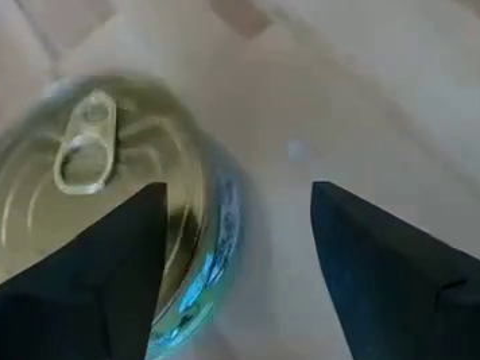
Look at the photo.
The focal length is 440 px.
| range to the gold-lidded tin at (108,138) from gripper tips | 2 in |
